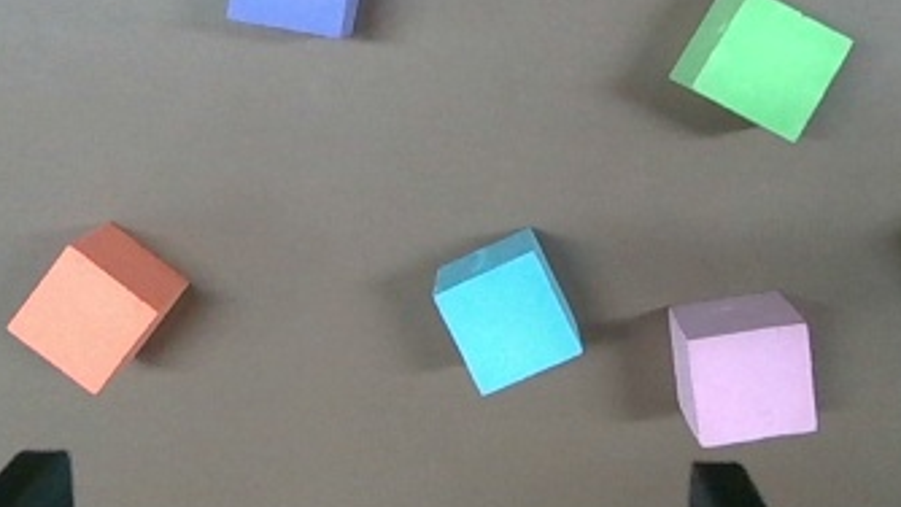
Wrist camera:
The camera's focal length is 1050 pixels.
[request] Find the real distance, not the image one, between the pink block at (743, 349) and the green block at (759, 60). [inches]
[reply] 5.9
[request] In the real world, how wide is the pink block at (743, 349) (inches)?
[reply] 2.7
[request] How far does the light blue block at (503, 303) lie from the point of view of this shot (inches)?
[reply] 21.5
